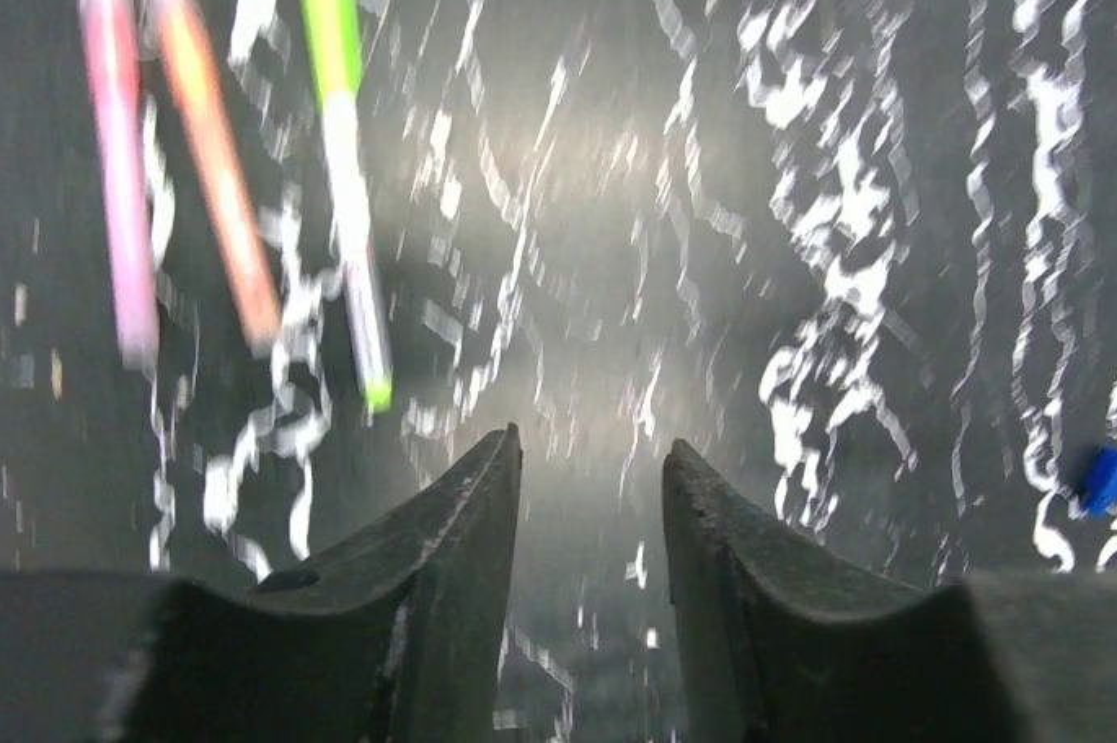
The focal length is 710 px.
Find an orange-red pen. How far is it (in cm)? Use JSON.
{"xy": [180, 26], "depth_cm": 21.0}
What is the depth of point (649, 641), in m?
0.298
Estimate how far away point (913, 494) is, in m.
0.321
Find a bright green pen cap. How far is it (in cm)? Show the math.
Location: (338, 41)
Edge pixels: (306, 34), (358, 25)
Span in pixels = √((358 - 306)² + (34 - 25)²) = 53 px
Physical span ≈ 1.6 cm
Depth = focal length · physical span / span in pixels = 710 · 1.6 / 53 = 21.4 cm
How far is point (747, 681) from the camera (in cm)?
6.3
